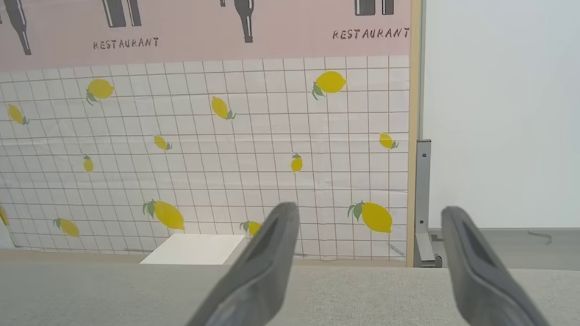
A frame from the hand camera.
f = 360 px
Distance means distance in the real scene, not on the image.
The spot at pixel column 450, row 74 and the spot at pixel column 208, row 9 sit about 62.7 cm from each other.
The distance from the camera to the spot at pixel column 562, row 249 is 100.0 cm.
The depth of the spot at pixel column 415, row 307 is 37.0 cm.
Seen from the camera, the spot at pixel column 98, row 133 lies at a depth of 109.0 cm.
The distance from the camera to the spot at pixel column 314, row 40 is 86.3 cm.
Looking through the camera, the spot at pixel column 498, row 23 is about 86.4 cm away.
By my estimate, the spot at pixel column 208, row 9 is 90.7 cm from the camera.
